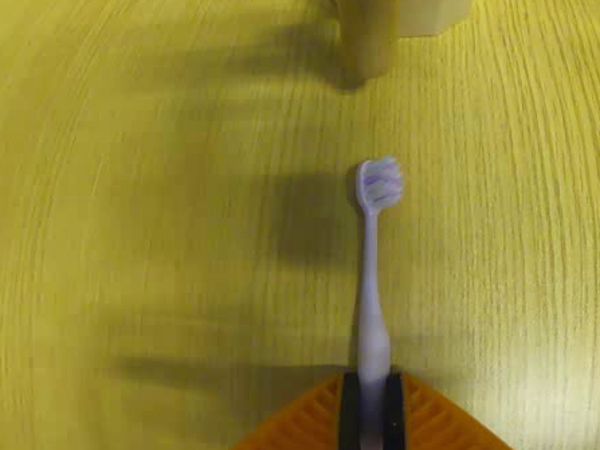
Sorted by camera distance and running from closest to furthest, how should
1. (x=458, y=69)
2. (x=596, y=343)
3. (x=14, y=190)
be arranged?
(x=596, y=343), (x=458, y=69), (x=14, y=190)

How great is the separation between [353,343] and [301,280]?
0.107ft

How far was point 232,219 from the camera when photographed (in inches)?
6.68

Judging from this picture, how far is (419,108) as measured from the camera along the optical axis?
169 millimetres

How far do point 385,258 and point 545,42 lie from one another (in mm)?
145

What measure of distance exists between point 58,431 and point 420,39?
0.274 m

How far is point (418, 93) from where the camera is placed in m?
0.171

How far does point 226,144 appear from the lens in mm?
179

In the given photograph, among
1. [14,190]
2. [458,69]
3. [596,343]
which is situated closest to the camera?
[596,343]

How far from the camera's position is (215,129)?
0.182 m

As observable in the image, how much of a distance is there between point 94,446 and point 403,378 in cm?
14.2

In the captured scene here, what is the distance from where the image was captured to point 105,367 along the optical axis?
16.3 centimetres

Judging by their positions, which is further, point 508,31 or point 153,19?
point 153,19

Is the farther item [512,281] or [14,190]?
[14,190]

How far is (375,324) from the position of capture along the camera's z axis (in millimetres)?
145

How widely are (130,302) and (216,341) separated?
0.138 ft

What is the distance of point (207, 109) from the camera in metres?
0.186

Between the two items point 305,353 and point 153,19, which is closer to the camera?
point 305,353

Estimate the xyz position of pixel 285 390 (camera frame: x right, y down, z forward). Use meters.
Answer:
(-0.007, 0.069, 0.149)

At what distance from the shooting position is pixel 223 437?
148 mm

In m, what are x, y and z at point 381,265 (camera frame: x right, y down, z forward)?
(0.030, 0.017, 0.155)

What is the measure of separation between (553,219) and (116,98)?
213 mm

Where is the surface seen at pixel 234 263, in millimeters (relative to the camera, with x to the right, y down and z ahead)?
(-26, 17, 165)
